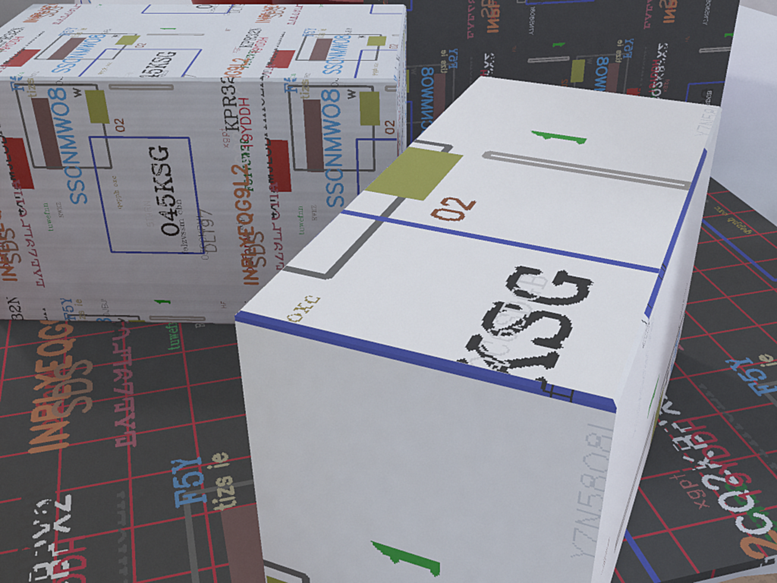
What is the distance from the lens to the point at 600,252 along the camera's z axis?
16.6 centimetres

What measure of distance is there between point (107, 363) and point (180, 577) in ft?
0.275

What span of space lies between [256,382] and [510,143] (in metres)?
0.085

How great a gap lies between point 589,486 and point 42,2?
0.257 meters

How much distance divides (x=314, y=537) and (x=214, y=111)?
0.120m

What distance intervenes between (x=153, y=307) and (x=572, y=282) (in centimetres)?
15.4

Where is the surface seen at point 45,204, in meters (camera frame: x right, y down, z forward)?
(-0.095, -0.024, 0.259)

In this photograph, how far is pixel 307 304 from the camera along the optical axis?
0.500 ft

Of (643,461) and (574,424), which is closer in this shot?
(574,424)

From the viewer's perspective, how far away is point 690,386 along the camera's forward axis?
0.250 meters

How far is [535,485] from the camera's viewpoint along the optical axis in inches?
5.65

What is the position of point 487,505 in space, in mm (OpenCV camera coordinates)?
(16, 34, 150)

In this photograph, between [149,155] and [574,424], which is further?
[149,155]

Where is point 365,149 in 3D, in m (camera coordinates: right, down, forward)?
(-0.006, -0.037, 0.245)

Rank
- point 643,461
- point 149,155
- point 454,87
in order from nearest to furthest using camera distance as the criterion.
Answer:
point 643,461 → point 149,155 → point 454,87

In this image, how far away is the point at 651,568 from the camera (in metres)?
0.197

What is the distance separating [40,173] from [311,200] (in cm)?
7.4

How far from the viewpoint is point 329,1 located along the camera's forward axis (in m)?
0.403

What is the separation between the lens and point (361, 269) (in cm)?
16.2

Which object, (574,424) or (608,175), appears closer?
(574,424)

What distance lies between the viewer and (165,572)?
198 millimetres

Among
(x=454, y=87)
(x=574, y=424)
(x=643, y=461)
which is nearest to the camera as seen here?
(x=574, y=424)

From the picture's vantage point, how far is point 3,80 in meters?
0.240
